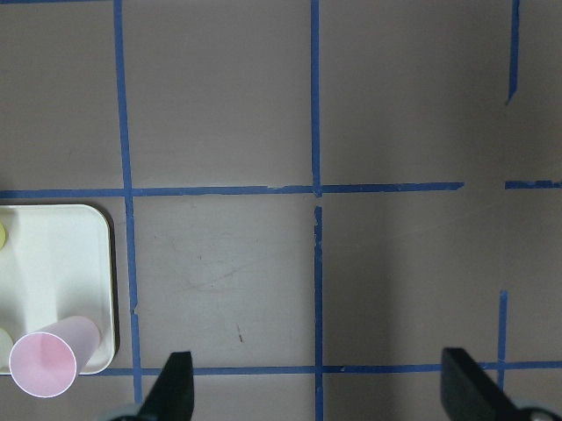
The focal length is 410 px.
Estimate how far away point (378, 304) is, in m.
0.531
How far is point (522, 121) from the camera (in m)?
0.505
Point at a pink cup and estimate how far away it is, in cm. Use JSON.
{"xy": [47, 357], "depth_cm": 47.0}
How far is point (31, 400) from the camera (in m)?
0.545
